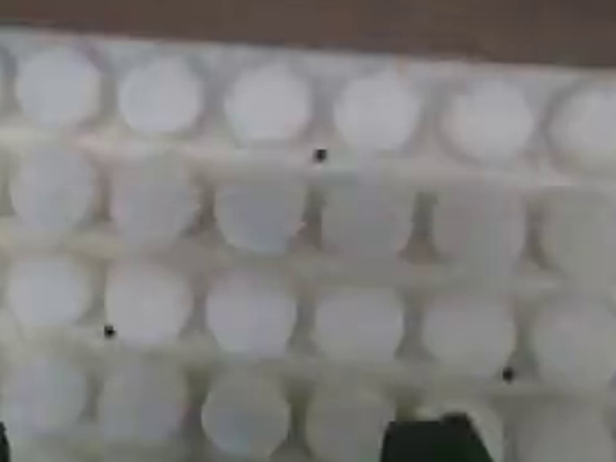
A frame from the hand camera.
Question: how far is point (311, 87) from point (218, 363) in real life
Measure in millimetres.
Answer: roughly 90 mm

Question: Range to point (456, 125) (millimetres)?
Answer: roughly 249 mm

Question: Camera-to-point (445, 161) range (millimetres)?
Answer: roughly 262 mm

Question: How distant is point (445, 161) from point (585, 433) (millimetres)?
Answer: roughly 88 mm

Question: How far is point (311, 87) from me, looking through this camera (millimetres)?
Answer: roughly 253 mm

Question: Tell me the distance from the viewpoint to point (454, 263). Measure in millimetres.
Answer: roughly 261 mm

